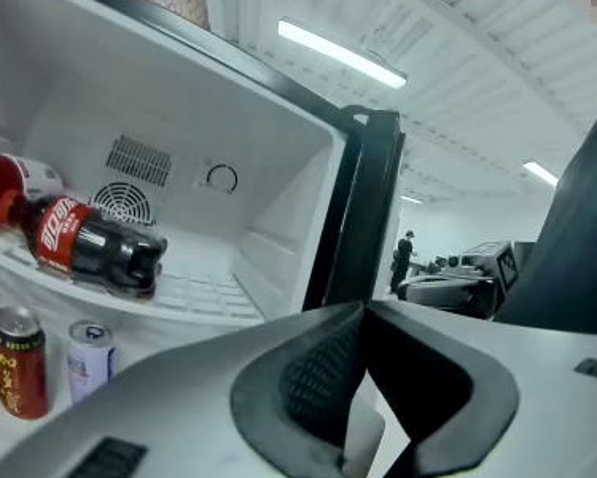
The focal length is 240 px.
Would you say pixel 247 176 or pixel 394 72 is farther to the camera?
pixel 394 72

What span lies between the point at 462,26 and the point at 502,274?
2.03 meters

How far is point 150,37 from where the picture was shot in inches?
6.72

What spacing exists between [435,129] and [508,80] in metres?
1.49

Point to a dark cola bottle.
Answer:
(91, 244)

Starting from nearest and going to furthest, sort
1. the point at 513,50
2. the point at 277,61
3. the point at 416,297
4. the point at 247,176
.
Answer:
the point at 416,297 < the point at 247,176 < the point at 513,50 < the point at 277,61

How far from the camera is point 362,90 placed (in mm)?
2597

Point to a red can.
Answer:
[16, 362]

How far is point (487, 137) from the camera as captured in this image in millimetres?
2396

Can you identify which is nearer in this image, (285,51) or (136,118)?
(136,118)

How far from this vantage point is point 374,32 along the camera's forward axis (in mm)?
1584

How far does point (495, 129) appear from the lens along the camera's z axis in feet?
7.04

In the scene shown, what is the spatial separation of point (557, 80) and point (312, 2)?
246.3cm

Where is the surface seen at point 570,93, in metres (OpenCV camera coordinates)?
(2.545, -1.246, 1.059)

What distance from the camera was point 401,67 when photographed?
1.90m

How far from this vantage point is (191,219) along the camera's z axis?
0.45m

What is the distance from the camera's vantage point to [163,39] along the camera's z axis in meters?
0.18

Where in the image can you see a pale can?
(88,356)

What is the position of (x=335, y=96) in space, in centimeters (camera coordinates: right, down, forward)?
(46.2, -203.1, 301.0)

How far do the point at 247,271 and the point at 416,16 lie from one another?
7.235 feet
